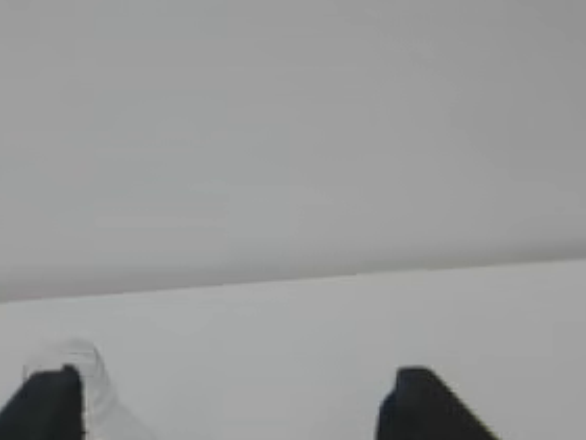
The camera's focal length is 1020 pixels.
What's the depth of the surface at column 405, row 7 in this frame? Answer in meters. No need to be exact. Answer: Looks like 0.56 m.
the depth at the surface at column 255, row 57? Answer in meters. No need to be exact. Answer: 0.58 m.
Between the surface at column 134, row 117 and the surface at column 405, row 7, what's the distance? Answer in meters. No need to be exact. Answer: My estimate is 0.17 m.
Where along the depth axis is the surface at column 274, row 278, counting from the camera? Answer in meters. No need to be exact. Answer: I'd say 0.68 m.
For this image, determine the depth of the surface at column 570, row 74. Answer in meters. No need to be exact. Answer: About 0.58 m from the camera.
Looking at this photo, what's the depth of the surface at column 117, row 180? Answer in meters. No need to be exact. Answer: Looks like 0.63 m.
